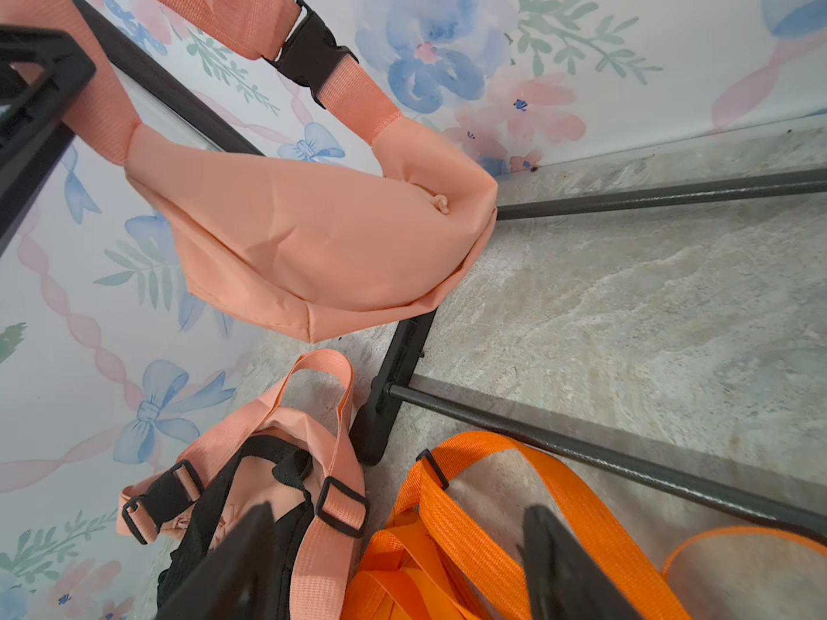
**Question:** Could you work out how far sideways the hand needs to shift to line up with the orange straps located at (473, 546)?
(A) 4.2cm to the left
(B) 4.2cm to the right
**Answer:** B

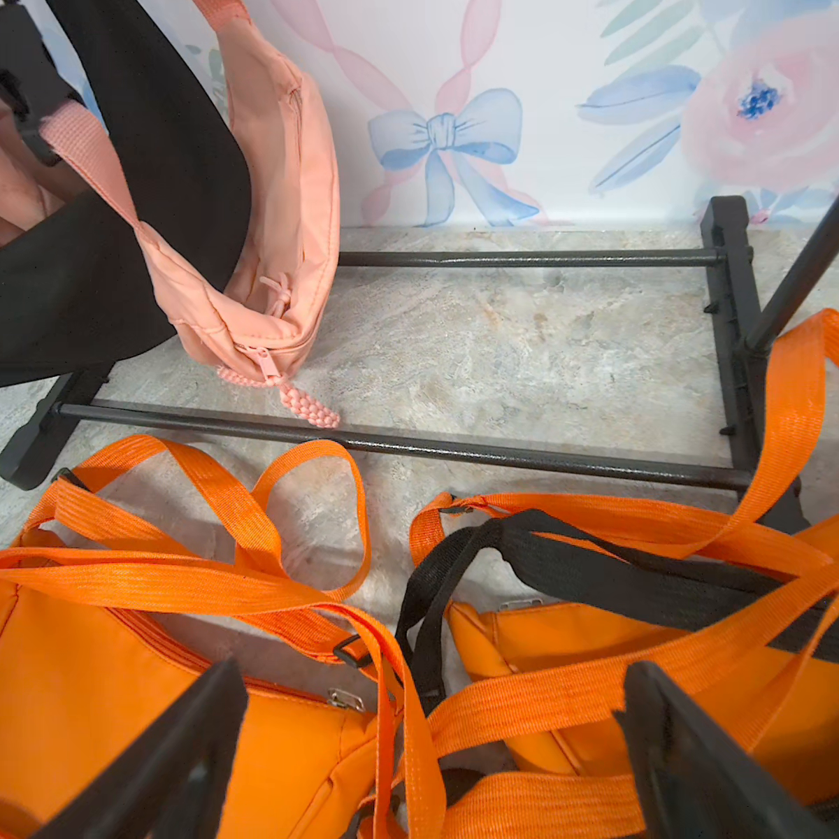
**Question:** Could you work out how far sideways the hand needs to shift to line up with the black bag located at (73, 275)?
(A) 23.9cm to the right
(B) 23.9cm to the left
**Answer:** B

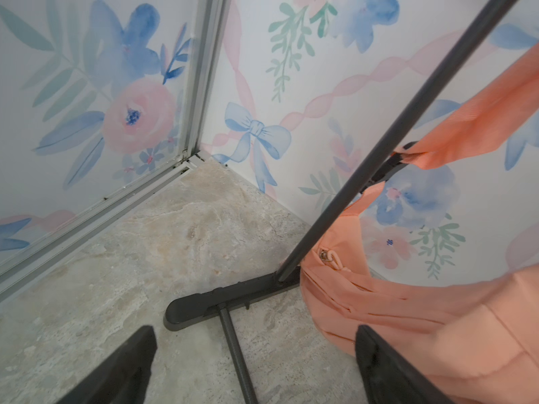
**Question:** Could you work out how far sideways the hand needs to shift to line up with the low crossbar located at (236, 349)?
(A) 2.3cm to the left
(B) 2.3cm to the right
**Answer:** A

